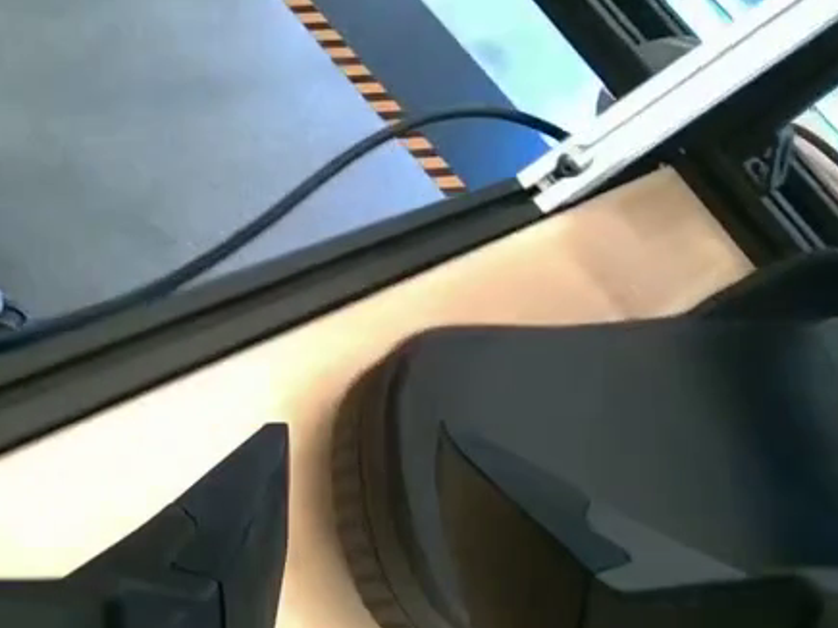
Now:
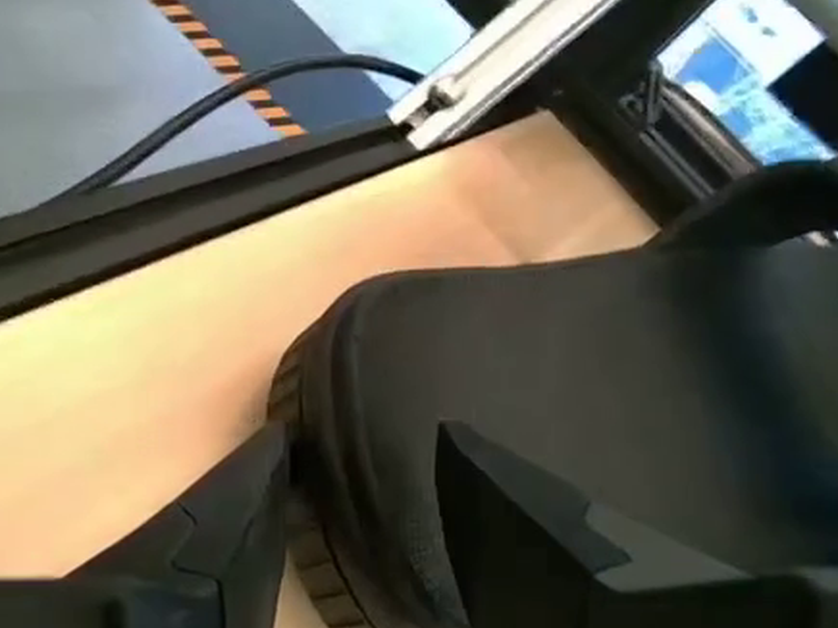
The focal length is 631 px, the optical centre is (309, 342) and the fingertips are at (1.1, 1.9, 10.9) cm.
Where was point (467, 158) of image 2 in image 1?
[588, 219]
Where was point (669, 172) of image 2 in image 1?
[786, 234]
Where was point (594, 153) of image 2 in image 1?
[714, 213]
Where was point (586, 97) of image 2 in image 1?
[711, 159]
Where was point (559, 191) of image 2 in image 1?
[674, 251]
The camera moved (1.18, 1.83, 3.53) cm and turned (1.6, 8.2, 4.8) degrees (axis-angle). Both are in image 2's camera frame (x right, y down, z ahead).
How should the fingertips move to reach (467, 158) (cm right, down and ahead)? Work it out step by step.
In image 1: (588, 219)
Lens distortion: small
Without the rotation = (588, 219) rotated by (-1.6, -8.2, -4.8) degrees = (475, 225)
Shift in y = 225 - 158 = 67 px
Pixels from centre = 225 - 342 = -117 px
Depth = (focal length · move down - pixels from centre · move ahead) / shift = (631 · 1.83 - (-117) · 3.53) / 67 = (1154.73 - (-413.01)) / 67 = 1567.74 / 67 = 23.4 cm
Right of the camera = (x - centre x) · depth / focal length = (467 - 309) · 23.4 / 631 = 5.9 cm
Down from the camera = (y - centre y) · depth / focal length = (158 - 342) · 23.4 / 631 = -6.8 cm
From the fingertips = (right, down, depth) - fingertips = (5.9, -6.8, 23.4) - (1.1, 1.9, 10.9) = (4.8, -8.7, 12.5) cm
Between the fingers? no
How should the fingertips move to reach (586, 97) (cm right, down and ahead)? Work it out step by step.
In image 1: (711, 159)
Lens distortion: small
Without the rotation = (711, 159) rotated by (-1.6, -8.2, -4.8) degrees = (577, 164)
Shift in y = 164 - 97 = 67 px
Pixels from centre = 164 - 342 = -178 px
Depth = (focal length · move down - pixels from centre · move ahead) / shift = (631 · 1.83 - (-178) · 3.53) / 67 = (1154.73 - (-628.34)) / 67 = 1783.07 / 67 = 26.6 cm
Right of the camera = (x - centre x) · depth / focal length = (586 - 309) · 26.6 / 631 = 11.7 cm
Down from the camera = (y - centre y) · depth / focal length = (97 - 342) · 26.6 / 631 = -10.3 cm
From the fingertips = (right, down, depth) - fingertips = (11.7, -10.3, 26.6) - (1.1, 1.9, 10.9) = (10.6, -12.2, 15.7) cm
Between the fingers? no
